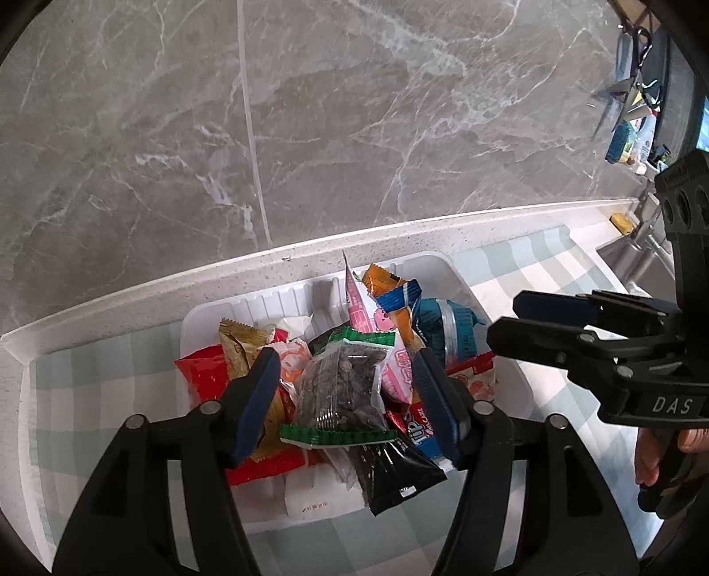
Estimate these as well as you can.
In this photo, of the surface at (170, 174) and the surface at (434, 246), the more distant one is the surface at (434, 246).
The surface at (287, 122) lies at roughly 18.8 cm from the camera.
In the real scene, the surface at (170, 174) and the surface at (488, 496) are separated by 26.4 cm, point to point.
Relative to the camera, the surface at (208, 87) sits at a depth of 14.1 cm.
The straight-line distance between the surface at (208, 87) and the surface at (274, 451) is 26.9 cm.
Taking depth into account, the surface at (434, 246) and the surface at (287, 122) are 23.7 cm apart.
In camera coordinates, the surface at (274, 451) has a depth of 16.6 cm.
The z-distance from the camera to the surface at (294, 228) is 27.2 cm.
